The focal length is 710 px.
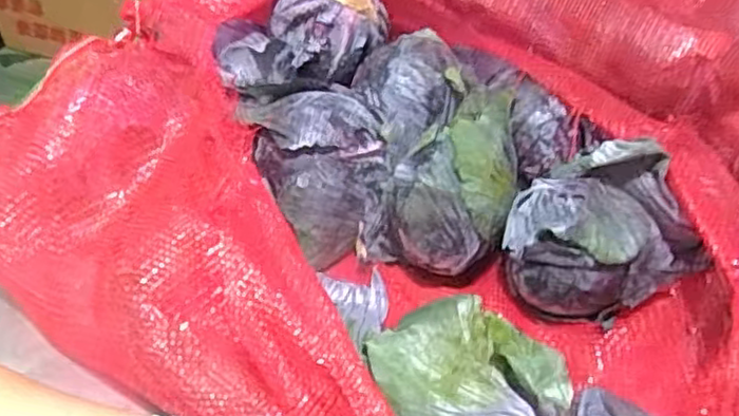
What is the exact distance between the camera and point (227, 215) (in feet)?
1.887

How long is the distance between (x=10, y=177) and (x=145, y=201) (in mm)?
123

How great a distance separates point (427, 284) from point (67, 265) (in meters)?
0.332

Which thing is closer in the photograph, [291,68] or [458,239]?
[458,239]

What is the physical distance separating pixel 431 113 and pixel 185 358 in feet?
1.197

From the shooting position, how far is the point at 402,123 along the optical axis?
2.494 feet

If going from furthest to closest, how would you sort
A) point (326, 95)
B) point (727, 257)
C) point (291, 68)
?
1. point (291, 68)
2. point (326, 95)
3. point (727, 257)

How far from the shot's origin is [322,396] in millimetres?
511

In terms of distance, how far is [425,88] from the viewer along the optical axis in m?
0.750

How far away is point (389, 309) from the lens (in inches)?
26.03

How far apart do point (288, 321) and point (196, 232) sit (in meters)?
0.114

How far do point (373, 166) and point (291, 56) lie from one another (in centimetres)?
16.9

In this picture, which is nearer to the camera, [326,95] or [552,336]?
[552,336]

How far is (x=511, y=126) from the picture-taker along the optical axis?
0.702 meters

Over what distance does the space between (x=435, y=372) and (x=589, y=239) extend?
6.60 inches

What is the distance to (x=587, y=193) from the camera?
60.8 cm

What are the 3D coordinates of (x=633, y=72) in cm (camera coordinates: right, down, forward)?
(26.7, -13.7, 72.1)

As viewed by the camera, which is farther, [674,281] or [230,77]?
[230,77]

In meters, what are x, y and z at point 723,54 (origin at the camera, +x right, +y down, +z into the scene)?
(0.351, -0.152, 0.707)

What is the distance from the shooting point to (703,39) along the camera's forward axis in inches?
27.44

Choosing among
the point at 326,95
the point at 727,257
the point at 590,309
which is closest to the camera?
the point at 727,257

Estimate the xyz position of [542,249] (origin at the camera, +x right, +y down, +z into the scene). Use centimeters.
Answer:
(14.6, 3.5, 60.3)

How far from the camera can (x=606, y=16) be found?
2.449 feet
